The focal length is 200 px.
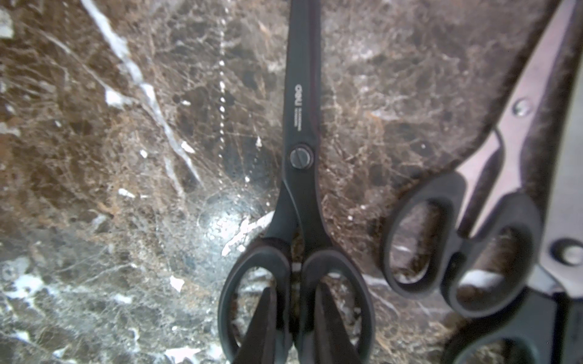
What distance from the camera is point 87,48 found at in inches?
3.25

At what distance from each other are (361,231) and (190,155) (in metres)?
0.081

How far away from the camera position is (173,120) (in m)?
0.086

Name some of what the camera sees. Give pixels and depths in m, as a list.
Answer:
- black scissors (300, 158): 0.080 m

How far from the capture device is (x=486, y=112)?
0.252 ft

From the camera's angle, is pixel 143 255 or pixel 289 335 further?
pixel 143 255

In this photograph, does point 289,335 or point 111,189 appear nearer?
point 289,335

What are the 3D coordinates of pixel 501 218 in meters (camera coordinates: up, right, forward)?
(-0.013, 0.082, 0.078)

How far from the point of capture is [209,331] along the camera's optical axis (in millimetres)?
107

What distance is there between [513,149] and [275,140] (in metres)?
0.089

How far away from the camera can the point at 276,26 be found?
2.99 inches

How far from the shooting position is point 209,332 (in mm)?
107

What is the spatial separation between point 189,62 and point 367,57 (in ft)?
0.227

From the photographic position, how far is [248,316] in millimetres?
103

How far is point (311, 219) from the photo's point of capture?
8.6 cm

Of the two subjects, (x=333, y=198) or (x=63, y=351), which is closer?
(x=333, y=198)

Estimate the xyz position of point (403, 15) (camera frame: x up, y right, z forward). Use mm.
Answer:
(55, 41, 72)

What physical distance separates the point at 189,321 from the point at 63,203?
8.2 centimetres
